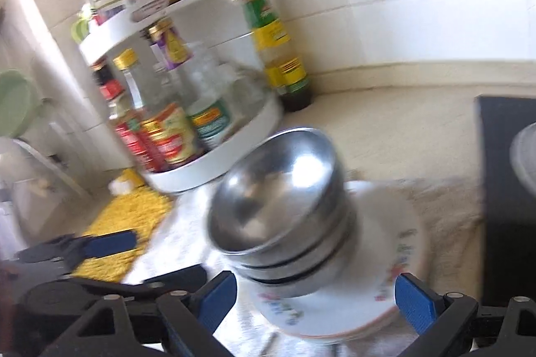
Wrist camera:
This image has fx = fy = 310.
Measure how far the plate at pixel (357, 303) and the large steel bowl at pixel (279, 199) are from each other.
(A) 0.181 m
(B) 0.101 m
(B)

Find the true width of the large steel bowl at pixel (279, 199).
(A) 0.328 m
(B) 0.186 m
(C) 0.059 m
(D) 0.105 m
(D)

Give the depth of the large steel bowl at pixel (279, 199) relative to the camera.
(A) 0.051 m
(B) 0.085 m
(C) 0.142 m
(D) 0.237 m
(D)

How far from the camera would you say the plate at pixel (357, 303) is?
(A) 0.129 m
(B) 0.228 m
(B)

